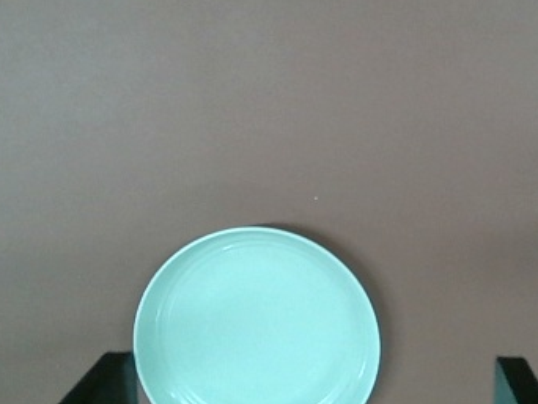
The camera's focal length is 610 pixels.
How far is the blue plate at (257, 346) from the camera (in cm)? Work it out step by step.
Actual size ≈ 20.0 cm
Opposite edges: (134, 345), (379, 345)
Size in pixels = 379 - 134 = 245 px
Depth = focal length · actual size / size in pixels = 610 · 20.0 / 245 = 49.8 cm
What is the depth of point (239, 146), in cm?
49.5
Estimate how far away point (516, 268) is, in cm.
49.7
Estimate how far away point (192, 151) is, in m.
0.497
